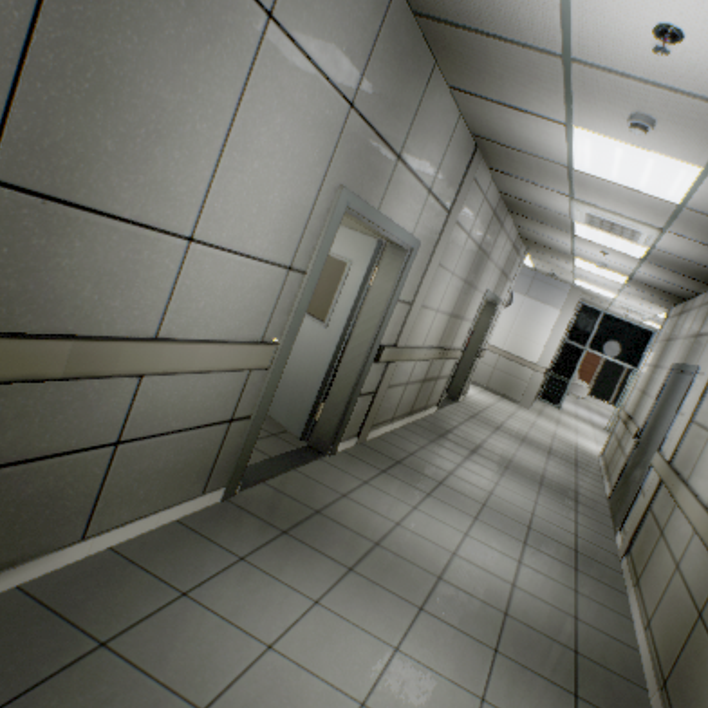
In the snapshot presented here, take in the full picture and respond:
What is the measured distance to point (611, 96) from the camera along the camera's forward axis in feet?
11.0

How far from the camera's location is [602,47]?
114 inches

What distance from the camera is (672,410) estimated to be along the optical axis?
6.36 m

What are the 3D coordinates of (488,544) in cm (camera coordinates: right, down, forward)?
(118, 164, 483)

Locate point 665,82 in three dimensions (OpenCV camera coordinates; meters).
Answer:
(1.66, -1.44, 2.91)

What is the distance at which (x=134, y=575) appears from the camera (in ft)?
9.55

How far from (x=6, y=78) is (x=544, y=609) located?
13.7ft

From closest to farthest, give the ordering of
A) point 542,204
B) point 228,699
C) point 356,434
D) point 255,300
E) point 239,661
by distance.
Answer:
point 228,699 → point 239,661 → point 255,300 → point 356,434 → point 542,204

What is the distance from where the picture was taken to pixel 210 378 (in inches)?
129

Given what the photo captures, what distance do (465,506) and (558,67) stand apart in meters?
3.89

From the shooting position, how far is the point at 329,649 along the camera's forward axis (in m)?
2.84

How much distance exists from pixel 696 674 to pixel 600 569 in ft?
7.67

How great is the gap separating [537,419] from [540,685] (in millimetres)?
10542

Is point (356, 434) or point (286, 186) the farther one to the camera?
point (356, 434)

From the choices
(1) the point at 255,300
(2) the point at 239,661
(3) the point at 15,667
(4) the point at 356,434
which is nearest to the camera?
(3) the point at 15,667

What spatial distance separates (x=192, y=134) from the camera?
243 centimetres

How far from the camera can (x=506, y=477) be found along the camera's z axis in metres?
7.15

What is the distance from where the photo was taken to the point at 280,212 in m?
3.20

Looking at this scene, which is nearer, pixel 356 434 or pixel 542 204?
pixel 356 434

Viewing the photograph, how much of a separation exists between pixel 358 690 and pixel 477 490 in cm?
381

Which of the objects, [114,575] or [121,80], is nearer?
[121,80]

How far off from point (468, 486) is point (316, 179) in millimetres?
4021

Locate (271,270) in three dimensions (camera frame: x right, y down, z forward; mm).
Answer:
(-440, -471, 3357)
